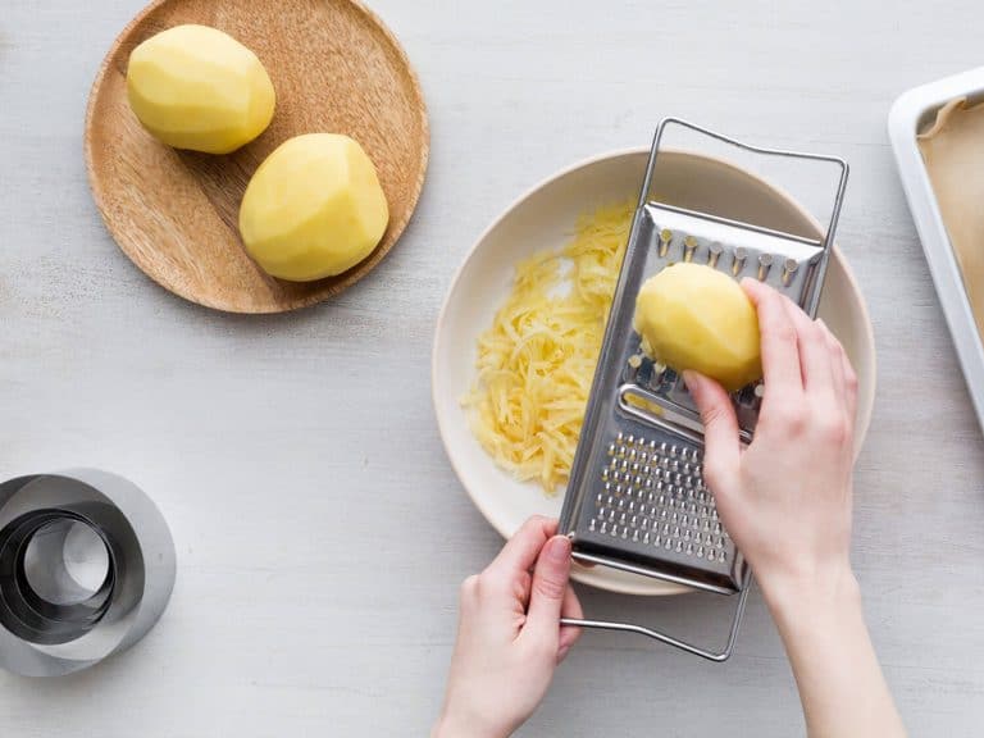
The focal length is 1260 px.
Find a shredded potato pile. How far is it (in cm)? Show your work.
Pixel: (547, 350)
Opposite edges: (508, 468), (602, 208)
Size in the image = sqrt((602 - 508)^2 + (468 - 208)^2) = 276 px
Real size: about 14.7 cm
Depth = focal length * real size / size in the image = 1260 * 14.7 / 276 = 67.1 cm
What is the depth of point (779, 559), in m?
0.551
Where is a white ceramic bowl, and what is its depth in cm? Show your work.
Pixel: (551, 232)
Opposite edges: (437, 422), (775, 190)
Size in the image = sqrt((775 - 437)^2 + (422 - 190)^2) = 410 px
Real size: about 21.7 cm
Depth = focal length * real size / size in the image = 1260 * 21.7 / 410 = 66.7 cm
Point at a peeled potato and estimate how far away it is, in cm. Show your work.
Pixel: (199, 90)
Opposite edges: (127, 60), (272, 118)
Size in the image = sqrt((272 - 127)^2 + (118 - 60)^2) = 156 px
Real size: about 7.9 cm
Depth = focal length * real size / size in the image = 1260 * 7.9 / 156 = 63.8 cm
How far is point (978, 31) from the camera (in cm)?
69.3
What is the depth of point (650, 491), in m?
0.606
